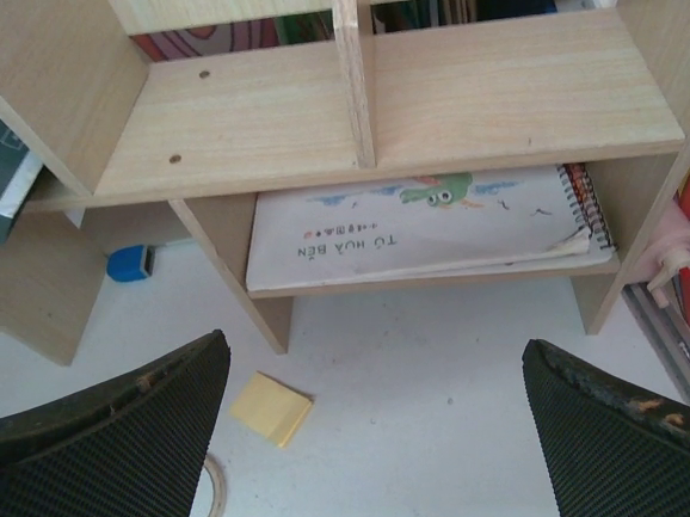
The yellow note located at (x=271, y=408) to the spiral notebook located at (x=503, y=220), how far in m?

Straight-line distance, the yellow note located at (x=271, y=408) to the spiral notebook located at (x=503, y=220): 0.285m.

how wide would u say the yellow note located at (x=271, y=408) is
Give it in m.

Side to side, the width of the yellow note located at (x=271, y=408) is about 0.050m.

